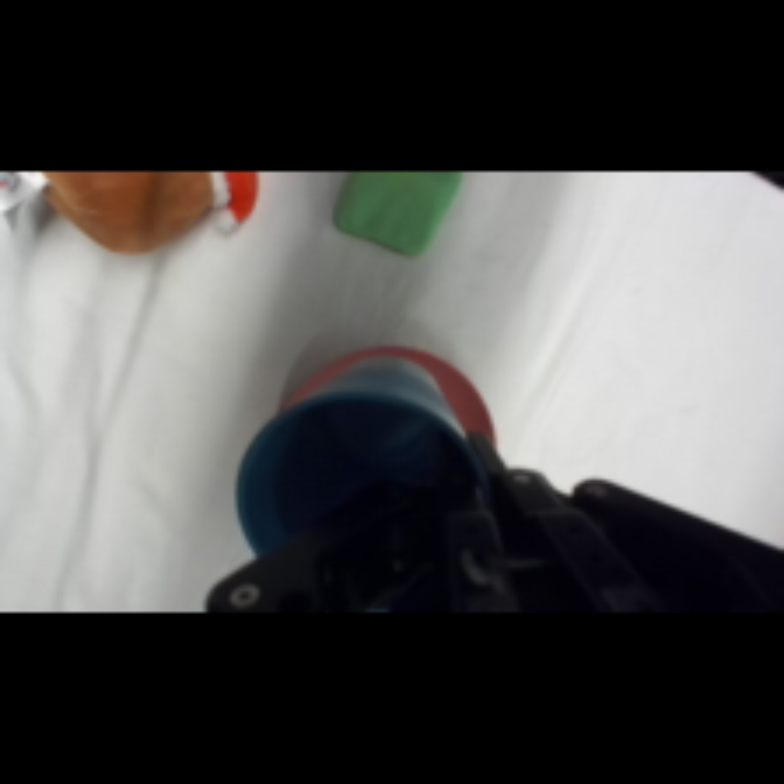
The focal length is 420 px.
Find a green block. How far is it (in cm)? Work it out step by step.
Location: (404, 215)
Endpoints: (337, 213), (446, 213)
Size in pixels = 446 - 337 = 109 px
True size ~ 8.3 cm
Depth = focal length * true size / size in pixels = 420 * 8.3 / 109 = 32.0 cm
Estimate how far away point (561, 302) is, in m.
0.401
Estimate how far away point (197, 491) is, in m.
0.348
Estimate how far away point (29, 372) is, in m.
0.307
